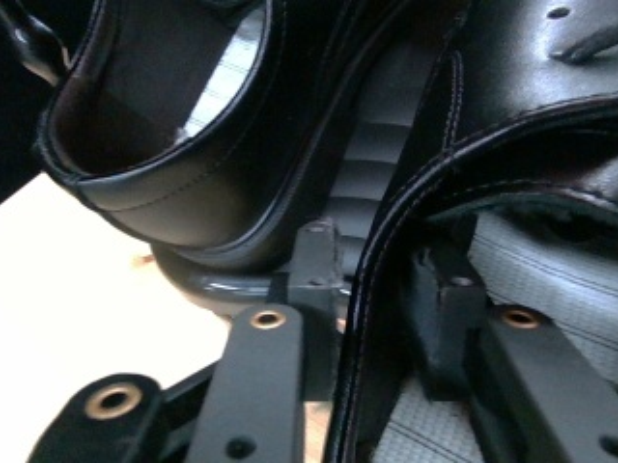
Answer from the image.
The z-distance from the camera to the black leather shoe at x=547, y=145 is 7.9 centimetres.
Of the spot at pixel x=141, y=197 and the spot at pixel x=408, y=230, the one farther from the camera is the spot at pixel x=141, y=197.
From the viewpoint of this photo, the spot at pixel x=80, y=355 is 30.5 centimetres away.
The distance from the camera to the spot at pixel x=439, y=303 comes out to 7.4 centimetres.
